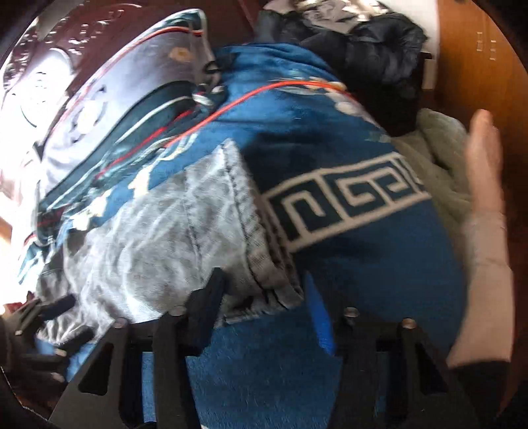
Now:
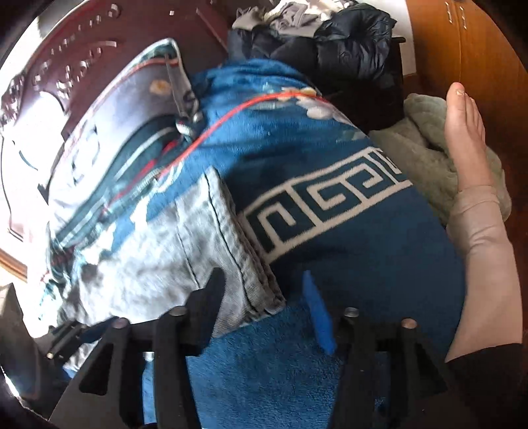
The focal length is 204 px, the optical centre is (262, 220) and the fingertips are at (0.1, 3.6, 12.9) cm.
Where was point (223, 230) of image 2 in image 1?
[239, 201]
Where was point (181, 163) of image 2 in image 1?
[194, 134]
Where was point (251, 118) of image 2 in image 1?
[279, 99]
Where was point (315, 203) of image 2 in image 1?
[343, 197]
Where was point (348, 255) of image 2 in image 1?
[372, 255]
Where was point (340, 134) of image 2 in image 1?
[368, 133]
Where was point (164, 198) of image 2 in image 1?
[171, 166]
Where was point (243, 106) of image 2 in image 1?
[269, 86]
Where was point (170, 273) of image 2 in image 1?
[169, 243]
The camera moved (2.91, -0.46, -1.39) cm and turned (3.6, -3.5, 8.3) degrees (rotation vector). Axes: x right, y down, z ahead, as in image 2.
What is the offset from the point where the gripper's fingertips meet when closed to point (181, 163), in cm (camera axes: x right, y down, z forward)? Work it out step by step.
Same point in image 1: (194, 134)
Lens distortion: large, but it has little effect on this depth
Without the rotation = (194, 134) rotated by (-3.6, 3.5, -8.3) degrees = (199, 159)
Disparity in x = 199 - 181 = 18 px
Pixels from centre = 199 - 262 = -63 px
Depth = (focal length × move right - pixels from centre × move ahead) / disparity = (204 × 2.91 - (-63) × (-1.39)) / 18 = (593.64 - 87.57) / 18 = 506.07 / 18 = 28.1 cm
Right of the camera ≈ -12.2 cm
Down from the camera ≈ -8.6 cm
From the fingertips = (right, down, depth) - fingertips = (-12.2, -8.6, 28.1) - (0.1, 3.6, 12.9) = (-12.3, -12.2, 15.2) cm
Would the fingertips close on that exact spot? no
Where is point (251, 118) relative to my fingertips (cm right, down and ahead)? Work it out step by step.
Same point in image 1: (279, 99)
Lens distortion: large, but it has little effect on this depth
Without the rotation = (279, 99) rotated by (-3.6, 3.5, -8.3) degrees = (275, 113)
Disparity in x = 275 - 251 = 24 px
Pixels from centre = 275 - 262 = 13 px
Depth = (focal length × move right - pixels from centre × move ahead) / disparity = (204 × 2.91 - 13 × (-1.39)) / 24 = (593.64 - (-18.07)) / 24 = 611.71 / 24 = 25.5 cm
Right of the camera ≈ -1.5 cm
Down from the camera ≈ -14.0 cm
From the fingertips = (right, down, depth) - fingertips = (-1.5, -14.0, 25.5) - (0.1, 3.6, 12.9) = (-1.6, -17.6, 12.6) cm
Would the fingertips close on that exact spot? no
